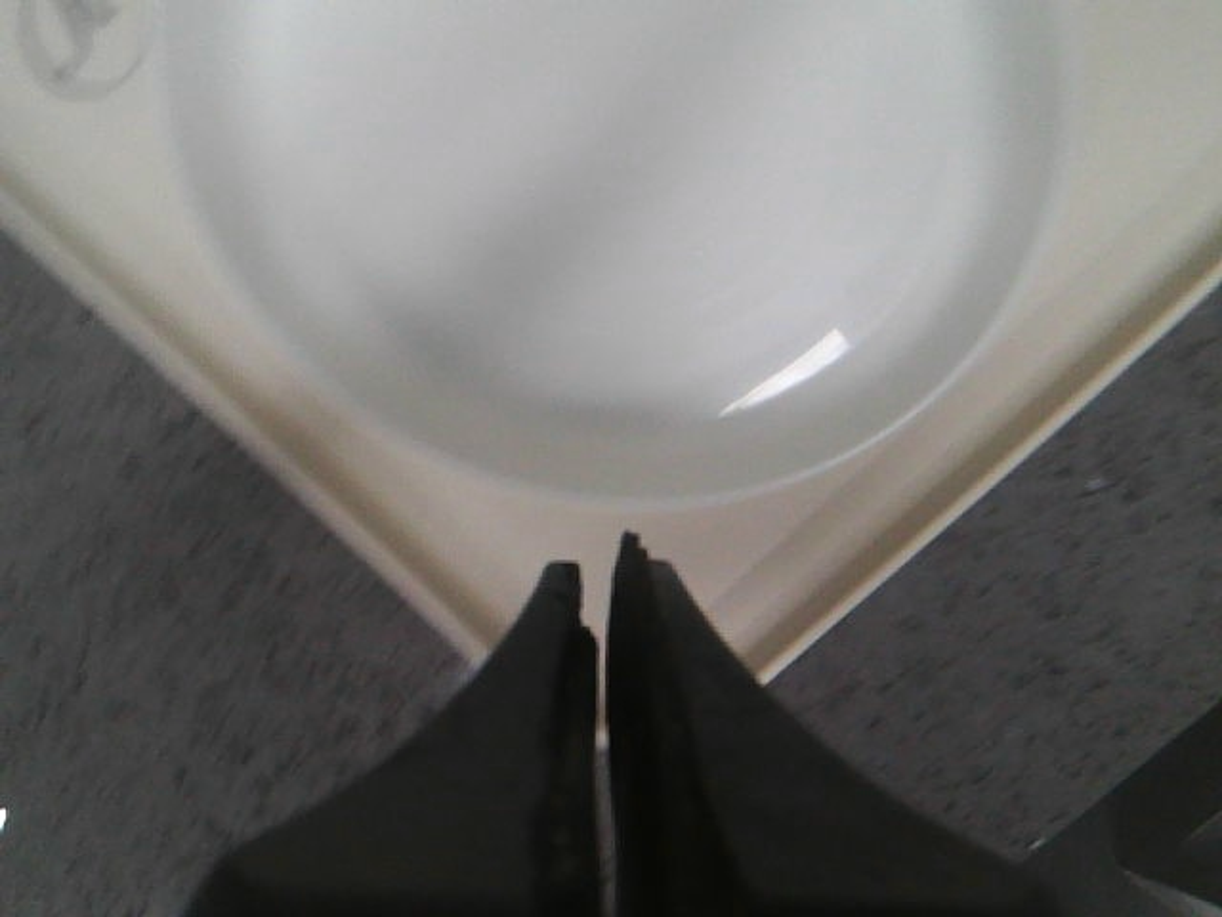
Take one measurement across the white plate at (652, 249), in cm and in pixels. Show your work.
Real span: about 16.6 cm
Opposite edges: (222, 251), (1030, 251)
Span in pixels = 1030 - 222 = 808 px
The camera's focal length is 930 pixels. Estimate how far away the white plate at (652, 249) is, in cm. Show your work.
Depth = focal length * real span / span in pixels = 930 * 16.6 / 808 = 19.1 cm
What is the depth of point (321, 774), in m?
0.22
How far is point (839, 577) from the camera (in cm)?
21.1
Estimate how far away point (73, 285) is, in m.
0.22
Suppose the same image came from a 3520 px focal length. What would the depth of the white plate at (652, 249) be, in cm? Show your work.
Depth = focal length * real span / span in pixels = 3520 * 16.6 / 808 = 72.3 cm
